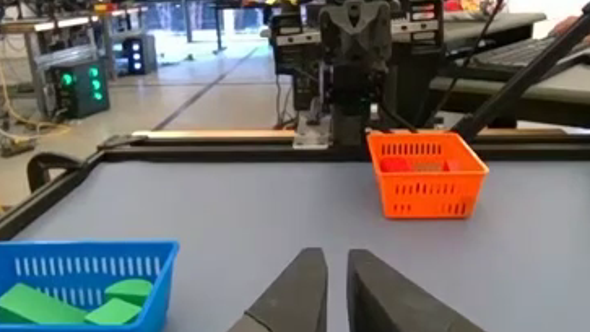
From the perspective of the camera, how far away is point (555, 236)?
20.26 inches

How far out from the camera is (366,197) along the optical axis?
62.4 cm

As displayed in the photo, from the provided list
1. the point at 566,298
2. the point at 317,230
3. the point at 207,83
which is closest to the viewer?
the point at 566,298

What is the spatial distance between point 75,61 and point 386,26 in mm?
4806

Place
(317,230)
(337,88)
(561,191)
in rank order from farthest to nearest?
(337,88), (561,191), (317,230)

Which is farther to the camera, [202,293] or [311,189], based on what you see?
[311,189]

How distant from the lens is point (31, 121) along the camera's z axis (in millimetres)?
4499

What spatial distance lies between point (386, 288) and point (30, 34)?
520.5cm

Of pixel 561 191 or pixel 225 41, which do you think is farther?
pixel 225 41

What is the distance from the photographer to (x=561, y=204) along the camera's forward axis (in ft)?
1.942

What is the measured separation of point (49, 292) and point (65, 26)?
5123 millimetres

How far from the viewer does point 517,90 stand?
71.4 cm

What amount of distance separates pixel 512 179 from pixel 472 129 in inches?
3.90

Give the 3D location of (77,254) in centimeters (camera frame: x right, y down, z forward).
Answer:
(-17.1, 7.0, 40.6)

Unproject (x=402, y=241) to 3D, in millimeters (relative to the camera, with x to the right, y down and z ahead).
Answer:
(105, 75, 516)

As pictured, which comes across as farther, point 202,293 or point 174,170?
point 174,170

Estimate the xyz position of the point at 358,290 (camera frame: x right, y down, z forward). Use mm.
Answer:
(11, 21, 89)

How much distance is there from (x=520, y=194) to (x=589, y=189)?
8.3cm

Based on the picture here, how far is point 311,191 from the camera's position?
0.652 metres

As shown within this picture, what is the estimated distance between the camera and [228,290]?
1.445ft

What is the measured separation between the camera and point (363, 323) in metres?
0.087

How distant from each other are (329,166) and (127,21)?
5.178 metres

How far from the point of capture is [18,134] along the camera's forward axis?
431.8 cm
